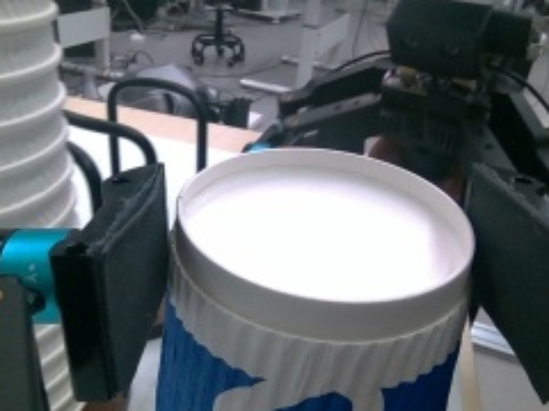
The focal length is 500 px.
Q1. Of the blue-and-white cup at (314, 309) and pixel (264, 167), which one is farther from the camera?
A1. Pixel (264, 167), by depth.

